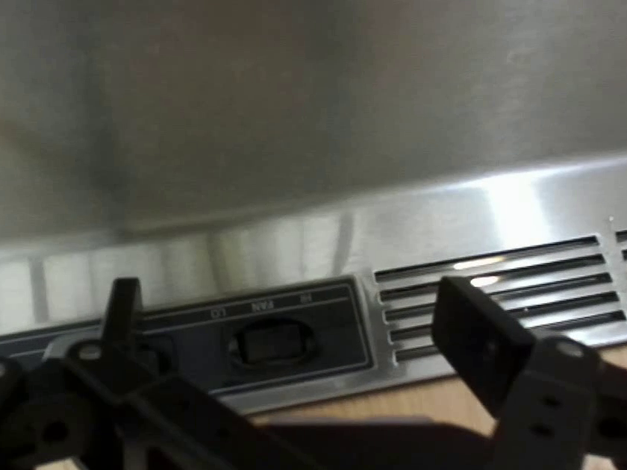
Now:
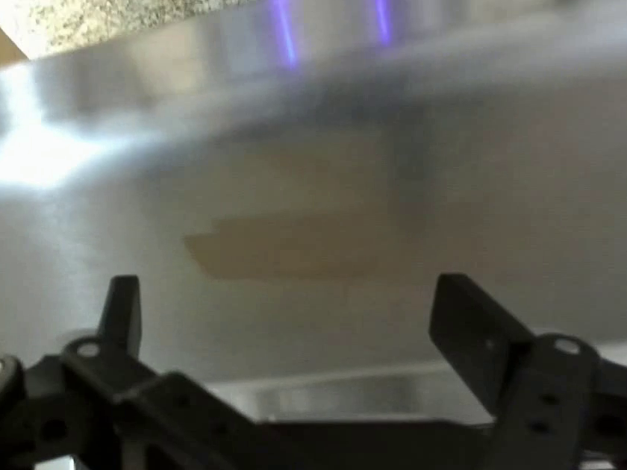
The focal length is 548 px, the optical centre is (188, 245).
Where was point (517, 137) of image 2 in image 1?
out of view
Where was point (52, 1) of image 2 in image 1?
out of view
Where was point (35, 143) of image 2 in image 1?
out of view
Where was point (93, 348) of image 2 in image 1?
on the gripper
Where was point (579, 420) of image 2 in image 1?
on the gripper
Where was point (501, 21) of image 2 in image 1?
out of view
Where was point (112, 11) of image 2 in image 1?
out of view
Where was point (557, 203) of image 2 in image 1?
out of view
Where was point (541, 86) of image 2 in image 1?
out of view
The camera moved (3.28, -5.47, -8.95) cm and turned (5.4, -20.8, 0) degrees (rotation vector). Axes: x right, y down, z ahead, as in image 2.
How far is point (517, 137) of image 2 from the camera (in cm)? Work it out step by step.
Match in image 1: out of view, so can't triangulate
Depth ≈ 14.4 cm
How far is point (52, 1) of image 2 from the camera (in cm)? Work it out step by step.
Match in image 1: out of view, so can't triangulate
Depth ≈ 76.7 cm
